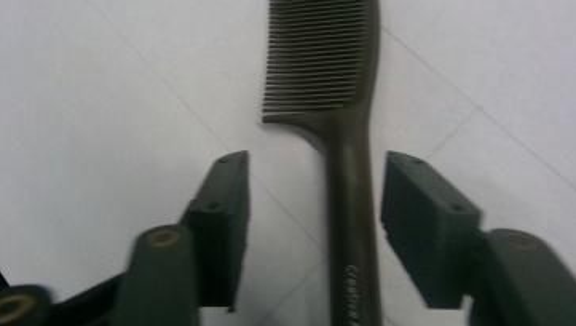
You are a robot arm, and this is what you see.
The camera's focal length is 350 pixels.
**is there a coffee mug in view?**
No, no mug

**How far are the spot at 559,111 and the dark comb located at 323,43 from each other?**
4.2 inches

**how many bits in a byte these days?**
8 bits

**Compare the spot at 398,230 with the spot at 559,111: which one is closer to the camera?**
the spot at 398,230

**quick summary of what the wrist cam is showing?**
A dark comb with a long handle lies on a pale surface marked with thin lines, with the handle between two dark gripper fingers.

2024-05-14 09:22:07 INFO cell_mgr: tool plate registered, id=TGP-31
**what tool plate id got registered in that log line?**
TGP-31

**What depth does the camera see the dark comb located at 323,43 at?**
6.2 inches

